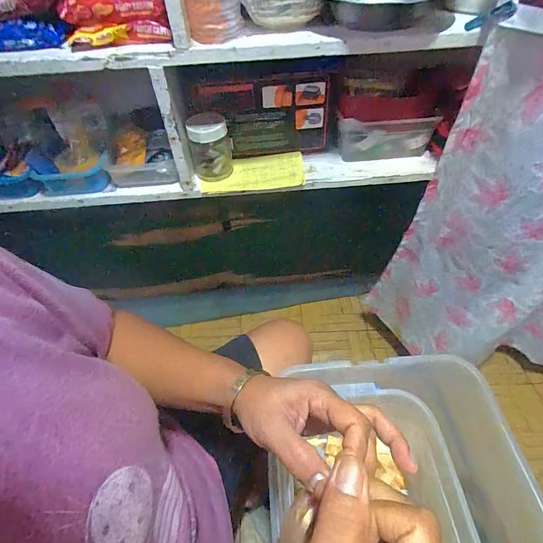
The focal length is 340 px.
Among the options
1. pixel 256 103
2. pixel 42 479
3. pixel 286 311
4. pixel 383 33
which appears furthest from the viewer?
pixel 286 311

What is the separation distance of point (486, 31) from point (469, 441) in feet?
1.874

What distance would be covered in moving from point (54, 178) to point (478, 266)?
848 millimetres

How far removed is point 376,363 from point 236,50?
0.505 metres

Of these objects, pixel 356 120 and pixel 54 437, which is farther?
pixel 356 120

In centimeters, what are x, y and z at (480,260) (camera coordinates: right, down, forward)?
(42.5, -2.2, 69.1)

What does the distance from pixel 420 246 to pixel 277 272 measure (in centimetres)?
55.9

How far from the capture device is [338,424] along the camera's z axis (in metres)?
0.237

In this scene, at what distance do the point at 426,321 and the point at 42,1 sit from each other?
99.0cm

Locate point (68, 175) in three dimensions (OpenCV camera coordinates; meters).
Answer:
(-0.376, -0.178, 0.630)

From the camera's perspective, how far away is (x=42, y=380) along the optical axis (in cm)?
22.4

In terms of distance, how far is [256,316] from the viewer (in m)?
1.269

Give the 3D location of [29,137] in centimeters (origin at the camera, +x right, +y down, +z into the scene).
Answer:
(-48.6, -26.9, 68.3)

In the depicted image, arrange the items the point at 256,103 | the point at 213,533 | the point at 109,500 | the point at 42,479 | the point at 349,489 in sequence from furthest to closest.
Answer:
the point at 256,103, the point at 213,533, the point at 109,500, the point at 42,479, the point at 349,489

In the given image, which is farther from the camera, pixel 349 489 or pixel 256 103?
pixel 256 103

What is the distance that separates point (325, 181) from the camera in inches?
26.20

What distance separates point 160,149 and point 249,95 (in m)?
0.197

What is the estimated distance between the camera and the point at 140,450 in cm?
26.6

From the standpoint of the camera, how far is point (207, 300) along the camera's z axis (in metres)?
1.327

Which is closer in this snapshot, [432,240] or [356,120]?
[356,120]

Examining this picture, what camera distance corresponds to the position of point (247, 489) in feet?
2.372

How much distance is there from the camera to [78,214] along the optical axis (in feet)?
3.351

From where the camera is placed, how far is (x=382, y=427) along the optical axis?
0.851 ft
